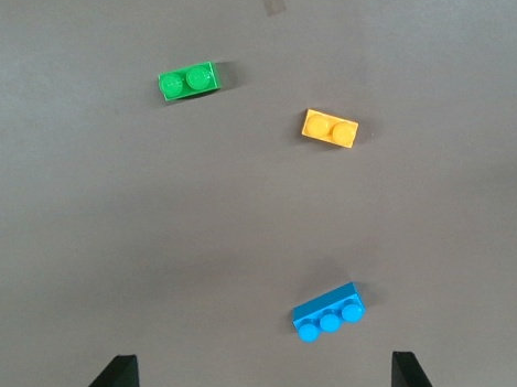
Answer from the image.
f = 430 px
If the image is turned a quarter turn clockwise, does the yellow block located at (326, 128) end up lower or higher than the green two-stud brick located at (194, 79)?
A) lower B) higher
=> A
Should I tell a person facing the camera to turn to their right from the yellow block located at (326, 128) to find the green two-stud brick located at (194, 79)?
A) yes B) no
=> A
